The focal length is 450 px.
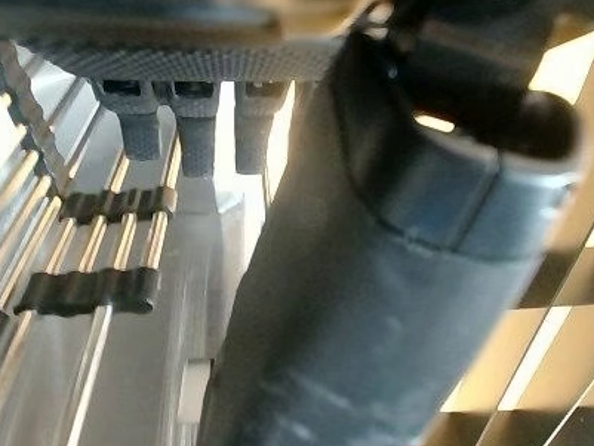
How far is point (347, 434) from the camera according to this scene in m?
0.06

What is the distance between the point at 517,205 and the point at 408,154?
0.01m

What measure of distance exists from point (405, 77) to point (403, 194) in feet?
0.06

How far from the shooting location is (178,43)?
0.192 ft

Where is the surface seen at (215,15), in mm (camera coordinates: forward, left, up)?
(51, 9, 24)

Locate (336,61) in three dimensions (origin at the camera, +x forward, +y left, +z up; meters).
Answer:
(0.055, -0.005, 0.020)

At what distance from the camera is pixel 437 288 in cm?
4.9

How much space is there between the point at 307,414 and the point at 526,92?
4.9cm

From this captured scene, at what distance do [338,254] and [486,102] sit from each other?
2.6cm

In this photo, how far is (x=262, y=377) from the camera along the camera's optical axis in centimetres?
6.4

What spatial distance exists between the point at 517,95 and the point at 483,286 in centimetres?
2.3

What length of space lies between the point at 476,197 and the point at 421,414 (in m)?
0.03

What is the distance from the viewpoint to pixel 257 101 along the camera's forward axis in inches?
5.04

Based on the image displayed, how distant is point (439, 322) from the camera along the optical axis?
0.172 feet

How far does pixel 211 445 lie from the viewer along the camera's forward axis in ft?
0.26

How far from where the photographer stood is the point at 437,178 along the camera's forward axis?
0.143 feet

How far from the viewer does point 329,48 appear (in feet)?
0.23

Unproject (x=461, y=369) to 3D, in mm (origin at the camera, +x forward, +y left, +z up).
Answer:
(60, -20, -18)
